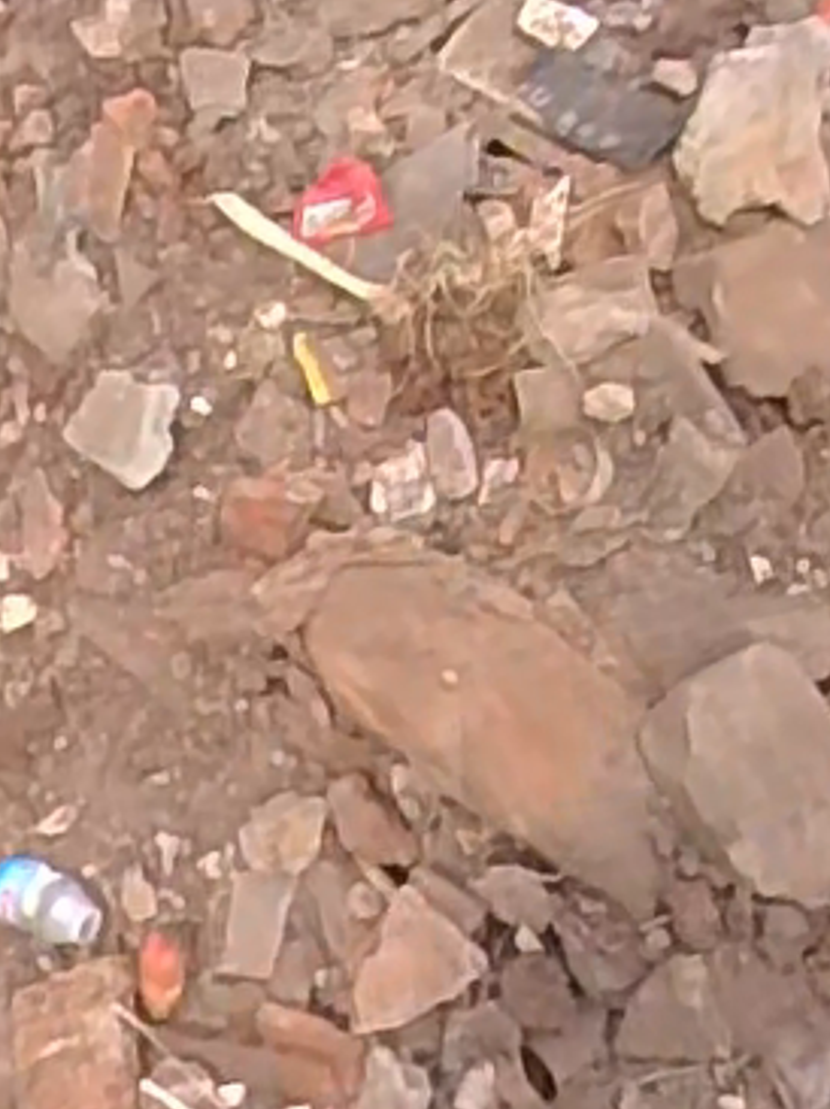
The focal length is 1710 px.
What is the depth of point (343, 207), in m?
1.082
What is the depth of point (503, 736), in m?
0.874
